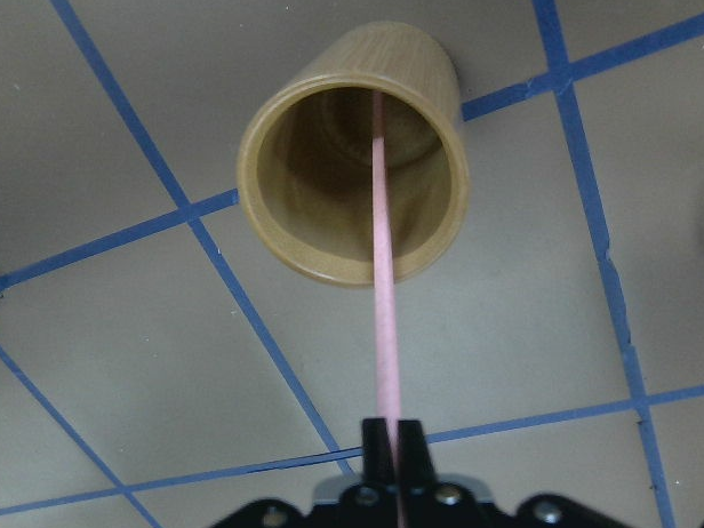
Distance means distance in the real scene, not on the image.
Distance (the point at 465,118, the point at 137,321) = 28 cm.
the point at 565,351 camera distance = 35 cm.
farther from viewpoint the point at 137,321 vs the point at 465,118 = The point at 137,321.
closer one (the point at 361,146, the point at 458,313) = The point at 361,146.
the point at 320,207 distance to camera = 24 cm.
depth reading for the point at 448,452 = 42 cm.
direct distance the point at 320,207–the point at 361,146 = 7 cm.
